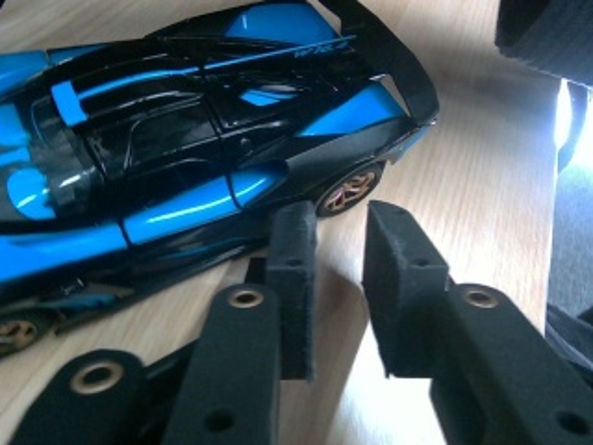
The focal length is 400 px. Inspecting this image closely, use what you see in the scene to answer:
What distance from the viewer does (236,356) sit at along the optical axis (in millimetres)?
56

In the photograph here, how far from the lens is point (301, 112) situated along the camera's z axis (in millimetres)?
96

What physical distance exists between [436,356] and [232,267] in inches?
2.02

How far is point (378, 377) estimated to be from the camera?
0.10 m

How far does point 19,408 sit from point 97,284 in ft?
0.11

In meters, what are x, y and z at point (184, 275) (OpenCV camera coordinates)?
(-0.026, 0.012, 0.093)

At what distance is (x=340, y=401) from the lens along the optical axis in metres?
0.10

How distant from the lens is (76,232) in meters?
0.09

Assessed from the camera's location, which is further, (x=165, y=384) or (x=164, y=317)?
(x=164, y=317)

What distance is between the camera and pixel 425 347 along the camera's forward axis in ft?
0.24

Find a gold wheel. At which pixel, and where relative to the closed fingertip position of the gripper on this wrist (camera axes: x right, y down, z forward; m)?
(349, 191), offset (0.003, -0.016, -0.003)

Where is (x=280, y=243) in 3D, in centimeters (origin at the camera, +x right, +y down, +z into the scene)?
(-0.3, 0.4, 8.0)

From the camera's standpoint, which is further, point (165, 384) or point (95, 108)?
point (95, 108)

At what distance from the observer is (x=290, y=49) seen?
10.3 cm

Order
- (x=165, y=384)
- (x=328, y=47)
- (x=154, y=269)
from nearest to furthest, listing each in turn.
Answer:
(x=165, y=384) < (x=154, y=269) < (x=328, y=47)

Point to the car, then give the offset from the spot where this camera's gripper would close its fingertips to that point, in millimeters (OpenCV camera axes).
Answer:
(139, 156), offset (-45, -22, -25)

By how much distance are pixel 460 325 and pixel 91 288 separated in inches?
3.00

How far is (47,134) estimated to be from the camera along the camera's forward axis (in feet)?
0.29

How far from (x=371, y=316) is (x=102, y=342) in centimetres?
6.6
